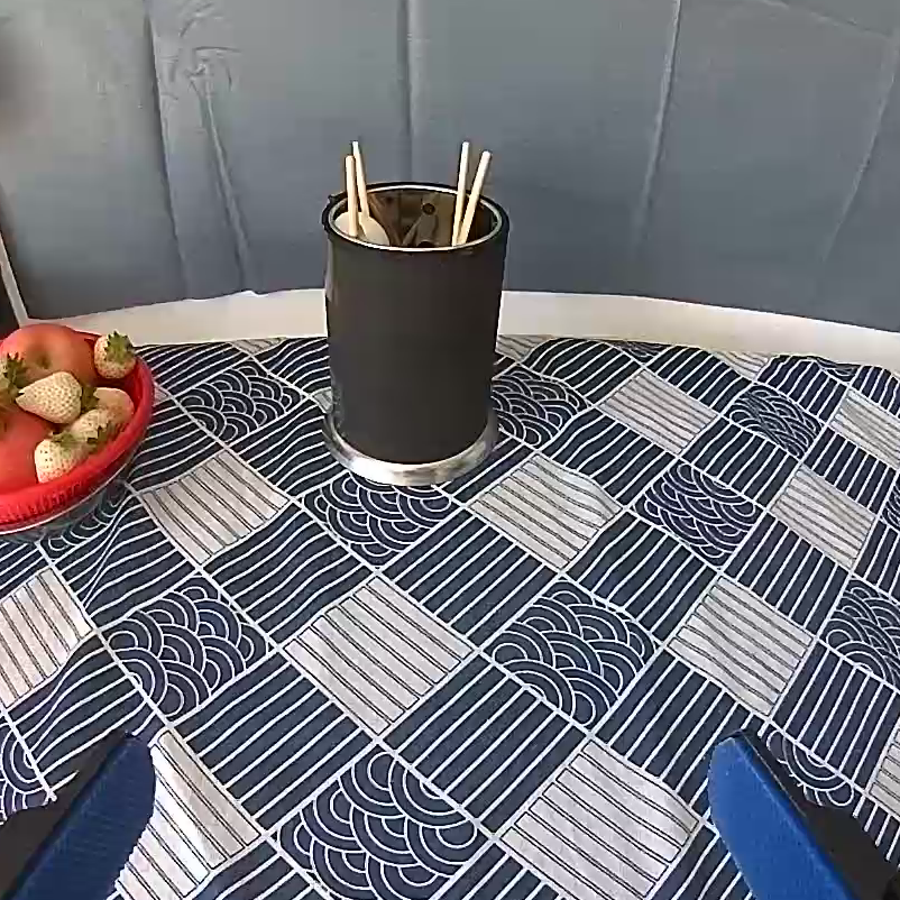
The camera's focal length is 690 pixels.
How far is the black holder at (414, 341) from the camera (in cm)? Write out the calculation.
Actual size ≈ 9.7 cm
Opposite edges: (328, 333), (496, 333)
Size in the image = 496 - 328 = 168 px
Depth = focal length · actual size / size in the image = 690 · 9.7 / 168 = 39.8 cm
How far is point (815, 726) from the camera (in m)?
0.334
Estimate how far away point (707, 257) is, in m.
0.554
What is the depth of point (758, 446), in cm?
48.1
